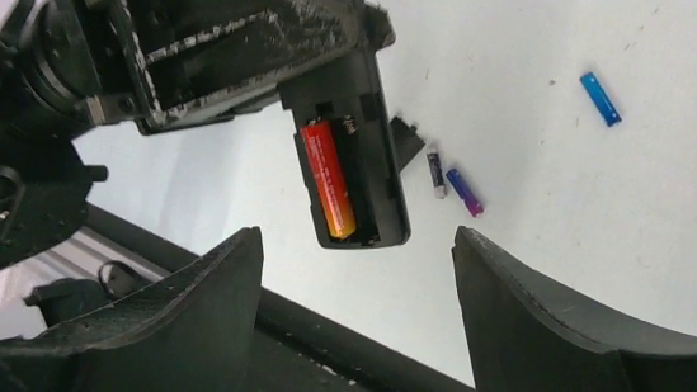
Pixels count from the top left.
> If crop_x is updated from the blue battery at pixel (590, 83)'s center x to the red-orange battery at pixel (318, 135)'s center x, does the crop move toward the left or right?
left
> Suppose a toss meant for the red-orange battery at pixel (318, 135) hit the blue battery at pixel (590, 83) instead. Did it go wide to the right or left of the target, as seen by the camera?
right
